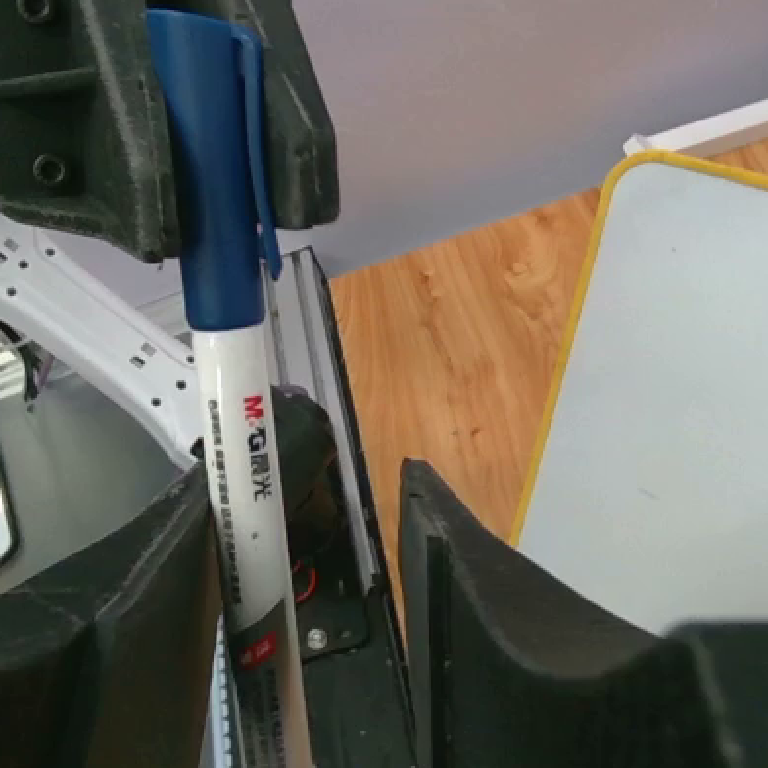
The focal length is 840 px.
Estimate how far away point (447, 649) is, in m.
0.09
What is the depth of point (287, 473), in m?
0.51
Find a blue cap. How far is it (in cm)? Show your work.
Location: (206, 49)
Opposite edges: (201, 17), (244, 325)
Span in the image = √((244 − 201)² + (325 − 17)²) = 311 px
Actual span ≈ 3.8 cm
Distance from the camera = focal length × actual span ÷ span in the image = 840 × 3.8 ÷ 311 = 10.3 cm
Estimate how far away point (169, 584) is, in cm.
10.1
